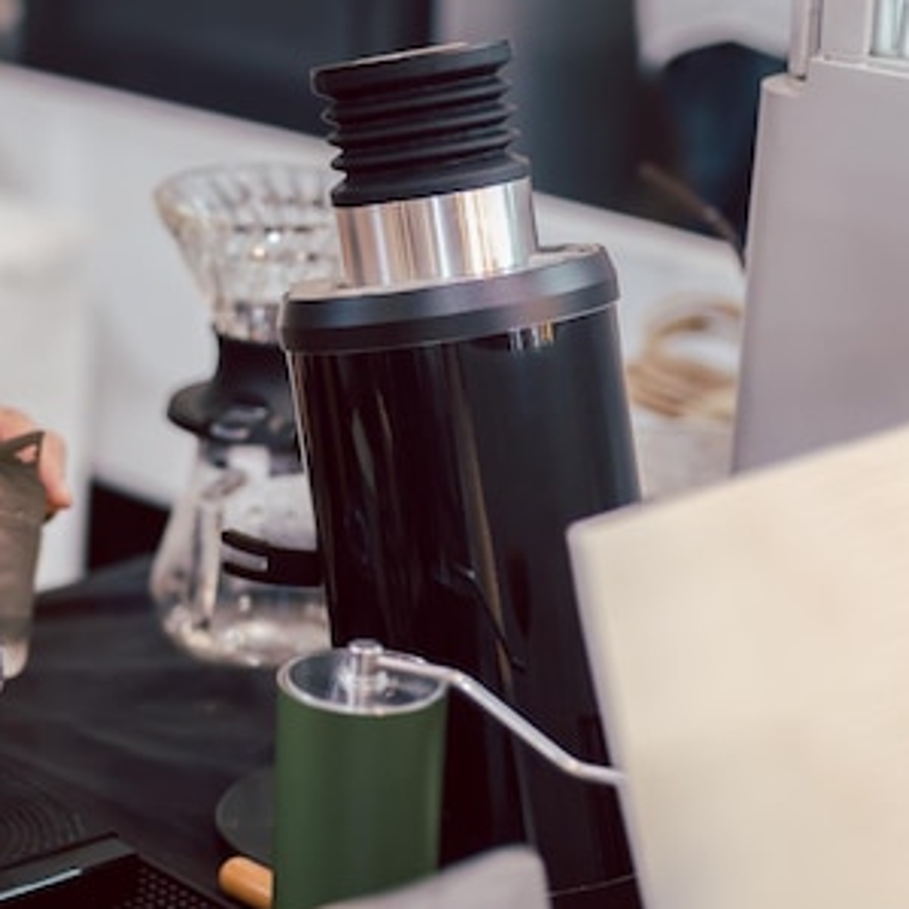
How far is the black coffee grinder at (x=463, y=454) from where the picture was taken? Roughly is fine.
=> 130 centimetres
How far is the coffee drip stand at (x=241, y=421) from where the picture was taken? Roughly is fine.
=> 160 centimetres
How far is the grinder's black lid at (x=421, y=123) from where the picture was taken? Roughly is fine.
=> 129 centimetres
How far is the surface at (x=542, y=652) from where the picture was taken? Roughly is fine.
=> 132 centimetres
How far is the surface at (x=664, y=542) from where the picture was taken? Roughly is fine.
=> 107 centimetres
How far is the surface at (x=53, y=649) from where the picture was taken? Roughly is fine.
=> 165 centimetres
